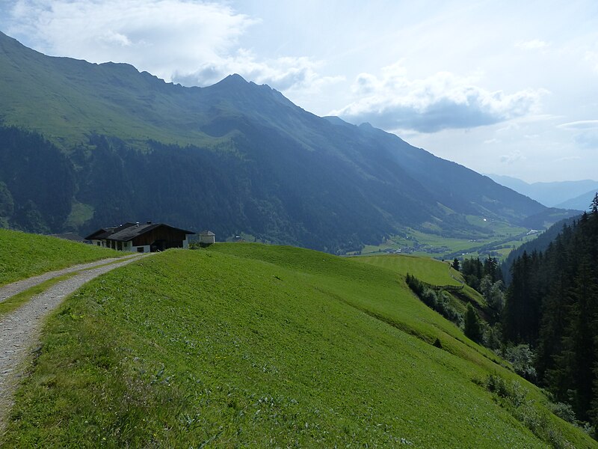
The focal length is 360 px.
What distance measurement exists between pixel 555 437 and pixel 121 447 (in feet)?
135

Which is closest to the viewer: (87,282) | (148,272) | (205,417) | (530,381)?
(205,417)

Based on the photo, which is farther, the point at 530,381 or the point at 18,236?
the point at 530,381

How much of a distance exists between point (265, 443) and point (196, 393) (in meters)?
3.58

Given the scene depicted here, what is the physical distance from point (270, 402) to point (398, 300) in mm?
58315

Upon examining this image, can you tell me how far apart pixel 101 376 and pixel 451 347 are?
2082 inches

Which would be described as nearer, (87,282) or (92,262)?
(87,282)

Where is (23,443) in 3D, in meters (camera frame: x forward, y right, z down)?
(9.82, -7.60, 6.03)

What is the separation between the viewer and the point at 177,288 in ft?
97.3

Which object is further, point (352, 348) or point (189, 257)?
point (189, 257)

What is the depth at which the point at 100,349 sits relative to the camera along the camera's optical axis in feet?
47.9

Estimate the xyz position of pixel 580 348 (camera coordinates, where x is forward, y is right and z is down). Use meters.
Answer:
(63.81, 50.46, 22.18)

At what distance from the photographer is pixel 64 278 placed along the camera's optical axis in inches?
1099

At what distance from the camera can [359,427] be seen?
1959cm

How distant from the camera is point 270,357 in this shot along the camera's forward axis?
23.9 m

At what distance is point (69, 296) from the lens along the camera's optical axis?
70.9ft

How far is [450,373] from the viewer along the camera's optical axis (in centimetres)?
4122

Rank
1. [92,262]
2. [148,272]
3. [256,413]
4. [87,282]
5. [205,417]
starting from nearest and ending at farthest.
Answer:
[205,417]
[256,413]
[87,282]
[148,272]
[92,262]

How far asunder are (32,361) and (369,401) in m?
19.1

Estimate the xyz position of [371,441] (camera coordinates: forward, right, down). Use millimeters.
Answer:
(18516, 3791, 11296)

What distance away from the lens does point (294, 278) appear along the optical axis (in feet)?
182

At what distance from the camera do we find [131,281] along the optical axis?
27.2m

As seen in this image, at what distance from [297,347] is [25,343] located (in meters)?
17.6
